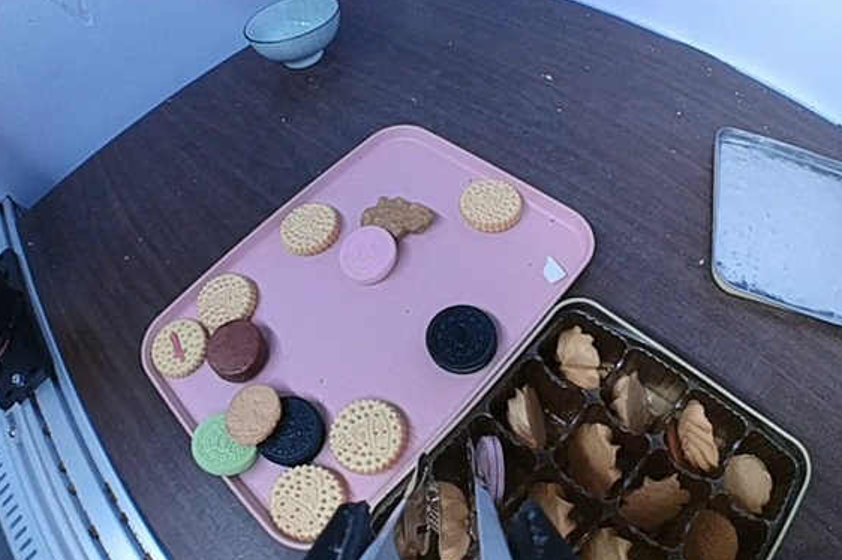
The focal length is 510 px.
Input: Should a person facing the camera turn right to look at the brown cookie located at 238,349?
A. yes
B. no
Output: A
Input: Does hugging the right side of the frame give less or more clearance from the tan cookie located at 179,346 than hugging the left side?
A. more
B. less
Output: A
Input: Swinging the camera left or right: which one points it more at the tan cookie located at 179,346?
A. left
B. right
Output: A
